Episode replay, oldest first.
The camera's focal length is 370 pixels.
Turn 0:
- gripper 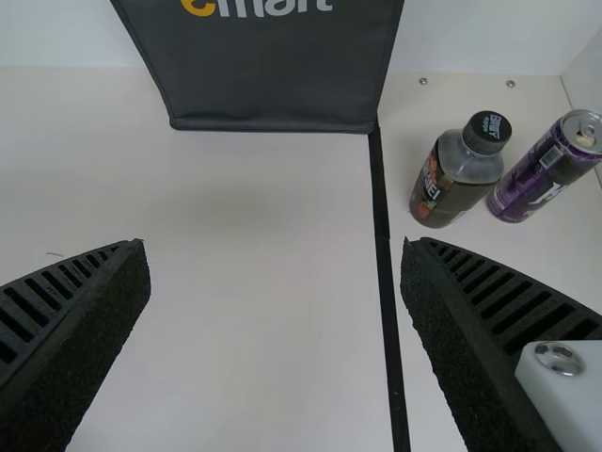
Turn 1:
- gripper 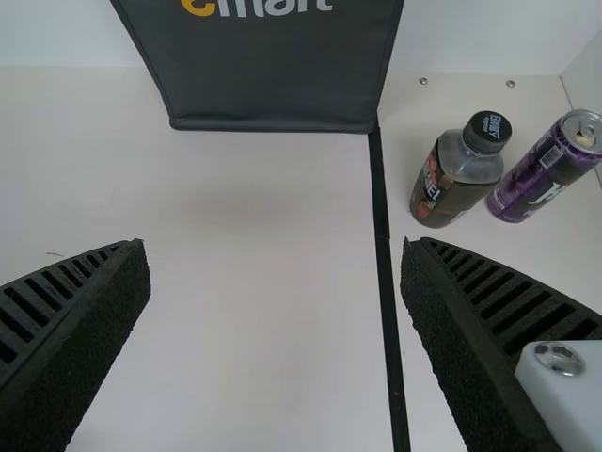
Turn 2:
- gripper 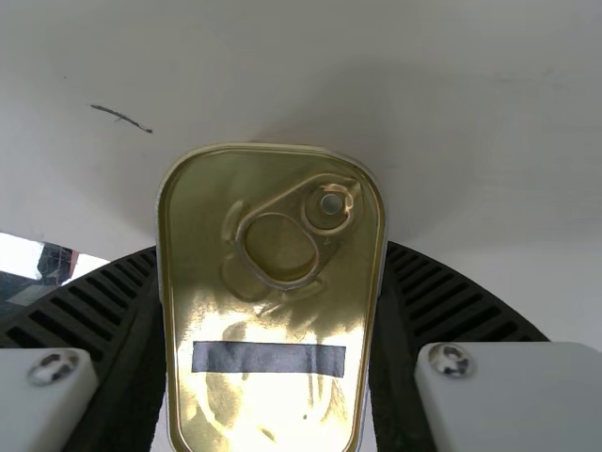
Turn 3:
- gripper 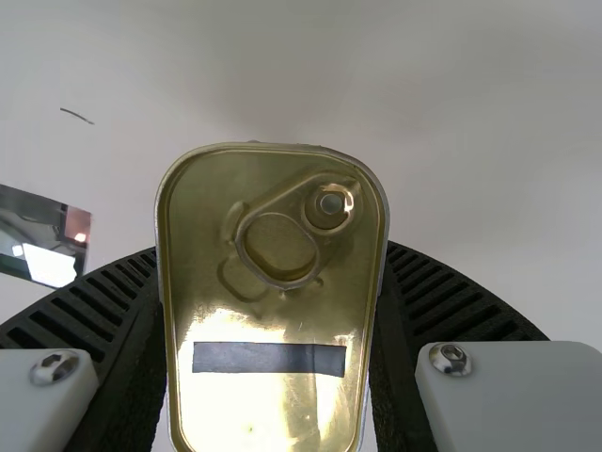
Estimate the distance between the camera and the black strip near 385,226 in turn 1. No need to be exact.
~48 centimeters
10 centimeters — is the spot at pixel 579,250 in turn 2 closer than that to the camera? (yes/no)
no
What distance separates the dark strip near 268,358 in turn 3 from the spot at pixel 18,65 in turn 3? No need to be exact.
~24 centimeters
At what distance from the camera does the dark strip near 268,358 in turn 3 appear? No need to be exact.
~9 centimeters
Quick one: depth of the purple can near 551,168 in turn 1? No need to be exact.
~39 centimeters
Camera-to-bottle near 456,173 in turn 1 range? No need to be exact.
~38 centimeters
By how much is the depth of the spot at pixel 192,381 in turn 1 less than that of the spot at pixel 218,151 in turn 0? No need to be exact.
13 centimeters
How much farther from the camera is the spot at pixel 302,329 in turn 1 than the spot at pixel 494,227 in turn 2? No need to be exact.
28 centimeters
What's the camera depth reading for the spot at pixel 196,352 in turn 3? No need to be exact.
~9 centimeters
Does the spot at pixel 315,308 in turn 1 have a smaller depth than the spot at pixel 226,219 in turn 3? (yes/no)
no
